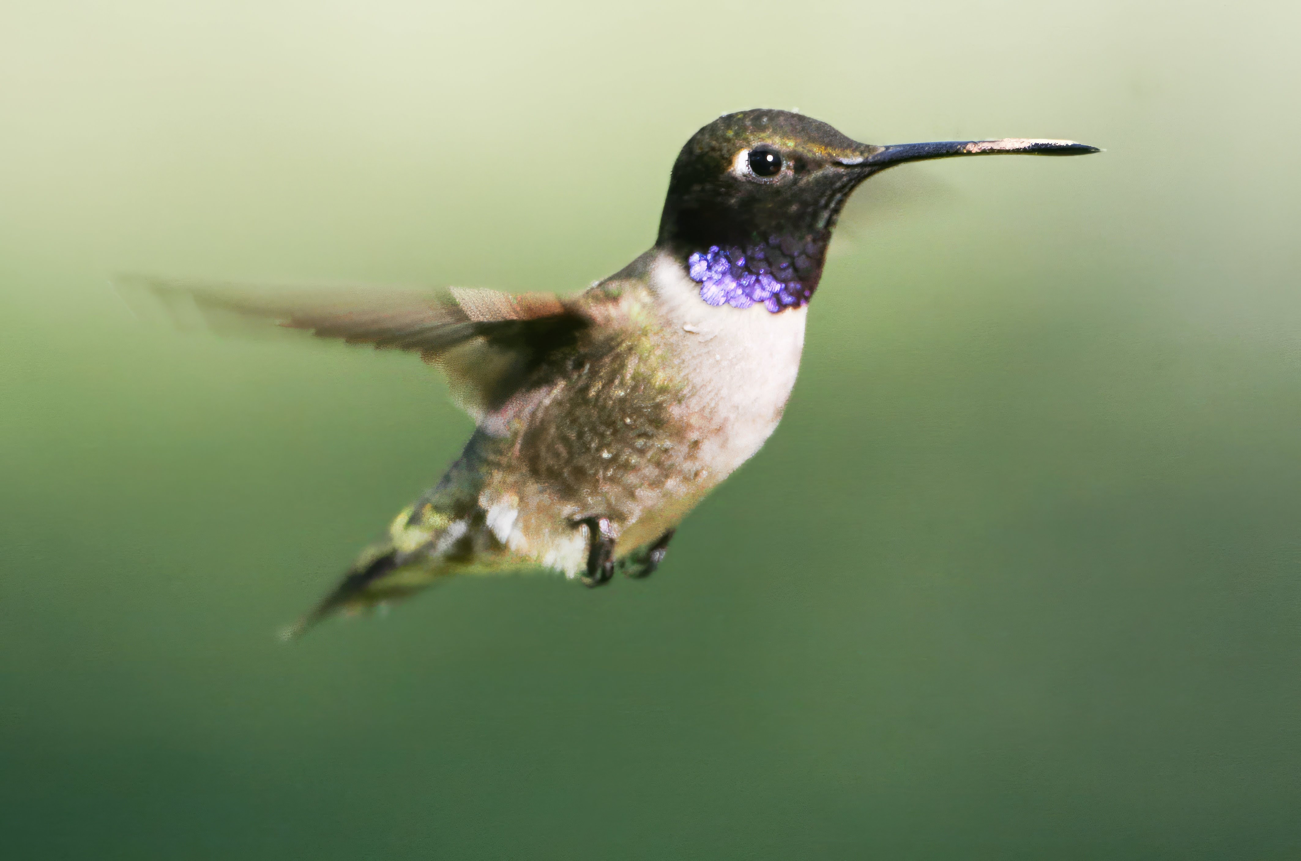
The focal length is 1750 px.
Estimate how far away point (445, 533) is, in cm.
16.7
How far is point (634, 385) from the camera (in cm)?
14.5
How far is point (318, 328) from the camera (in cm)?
12.2
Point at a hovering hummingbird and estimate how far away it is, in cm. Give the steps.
Pixel: (610, 363)
Opposite edges: (292, 630), (1072, 142)
Size in the image = sqrt((1072 - 292)^2 + (630 - 142)^2) = 920 px
Actual size ≈ 7.4 cm
Distance = focal length * actual size / size in the image = 1750 * 7.4 / 920 = 14.1 cm
